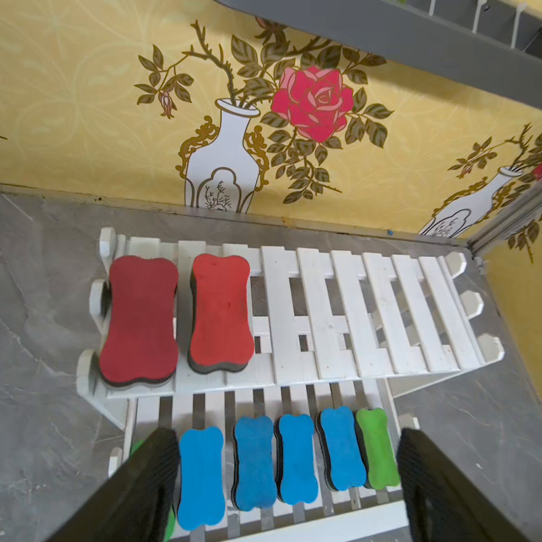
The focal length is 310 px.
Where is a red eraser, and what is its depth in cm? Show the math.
Position in the image: (139, 355)
Edges: (136, 381), (148, 259)
Size in the image = sqrt((148 - 136)^2 + (381 - 259)^2) = 123 px
Physical size ≈ 7.1 cm
Depth = focal length * physical size / size in the image = 310 * 7.1 / 123 = 17.9 cm
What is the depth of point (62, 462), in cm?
36.7
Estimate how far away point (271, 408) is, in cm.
33.5
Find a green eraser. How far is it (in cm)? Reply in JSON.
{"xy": [378, 456], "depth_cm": 32.3}
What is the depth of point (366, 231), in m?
0.712
